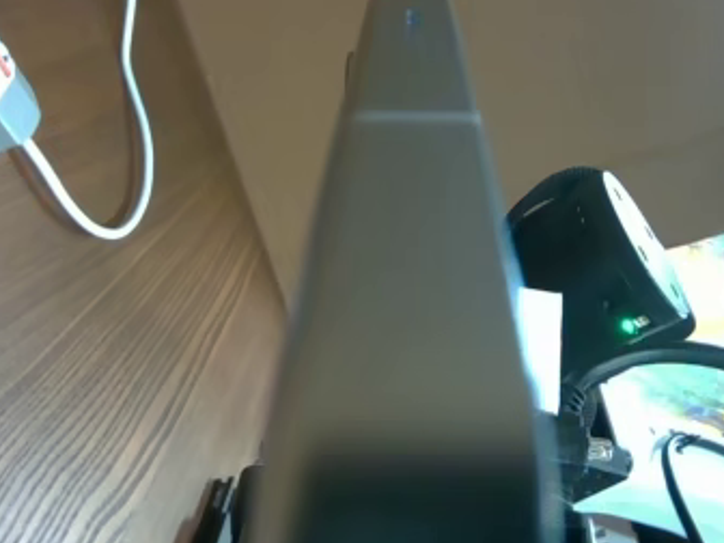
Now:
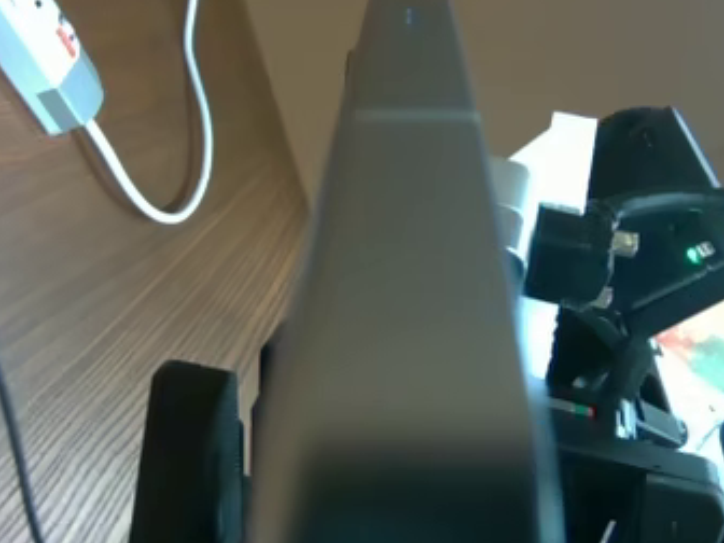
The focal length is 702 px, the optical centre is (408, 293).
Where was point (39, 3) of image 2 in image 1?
out of view
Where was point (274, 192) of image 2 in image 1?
[218, 204]
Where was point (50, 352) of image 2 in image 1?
out of view
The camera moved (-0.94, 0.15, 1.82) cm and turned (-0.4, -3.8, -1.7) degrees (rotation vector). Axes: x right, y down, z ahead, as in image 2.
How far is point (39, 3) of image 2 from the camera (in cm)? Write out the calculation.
Match in image 1: out of view, so can't triangulate
Estimated depth ≈ 41.7 cm
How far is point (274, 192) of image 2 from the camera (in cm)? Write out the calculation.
Match in image 1: (218, 204)
Lens distortion: small
With the camera's turn undone = (218, 204) rotated by (0.4, 3.8, 1.7) degrees = (270, 196)
Disparity in x = 270 - 274 = -4 px, too small to triangulate
Estimated depth ≈ 82.8 cm
